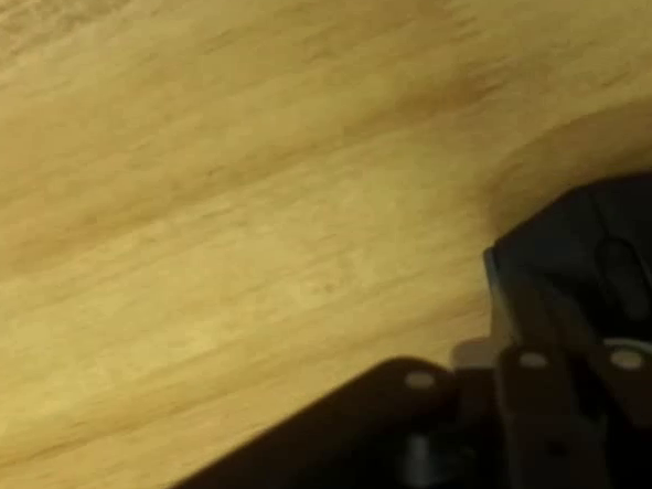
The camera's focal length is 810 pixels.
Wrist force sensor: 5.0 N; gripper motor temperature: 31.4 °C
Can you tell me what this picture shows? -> A close, slightly blurry view of a wooden surface, with a dark object at the right edge and dark gripper parts along the bottom.
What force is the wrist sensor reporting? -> The wrist force sensor reads 5.0 N.
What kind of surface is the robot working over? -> It is a light, yellowish wooden surface with visible grain.
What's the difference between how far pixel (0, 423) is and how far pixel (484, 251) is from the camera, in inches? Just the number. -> 1.3
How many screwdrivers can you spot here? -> None in view.
